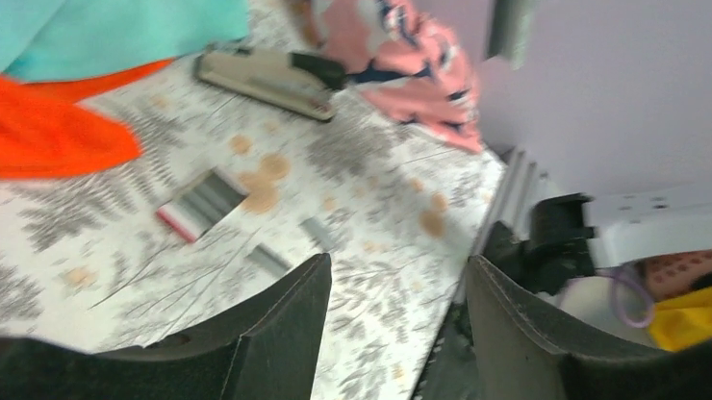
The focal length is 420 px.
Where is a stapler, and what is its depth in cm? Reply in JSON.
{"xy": [293, 80], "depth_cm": 44.6}
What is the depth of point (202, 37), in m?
0.437
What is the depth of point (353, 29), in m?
0.497
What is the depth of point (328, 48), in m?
0.543
